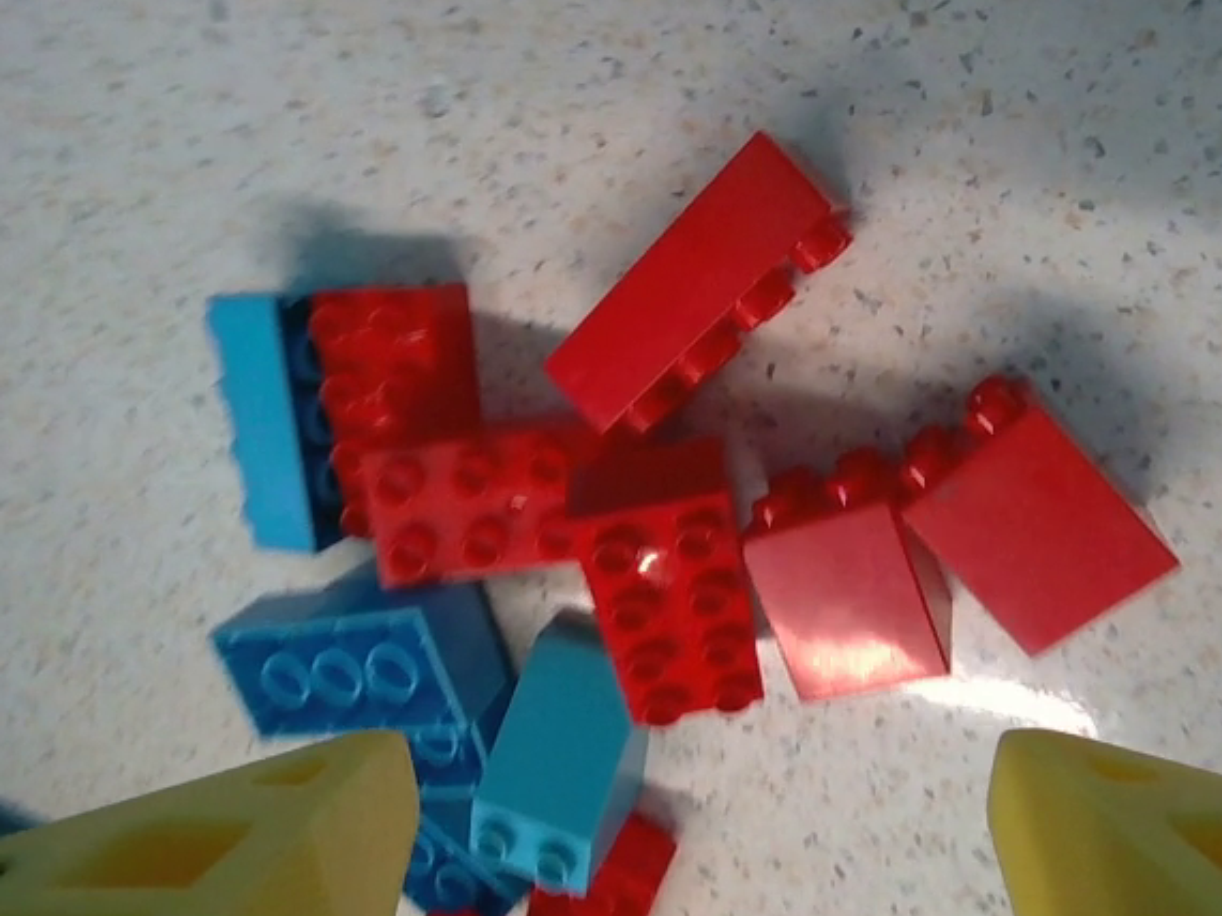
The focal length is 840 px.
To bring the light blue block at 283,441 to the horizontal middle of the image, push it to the right.
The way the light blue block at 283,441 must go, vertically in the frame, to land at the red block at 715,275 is up.
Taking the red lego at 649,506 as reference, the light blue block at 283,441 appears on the left side in the photo.
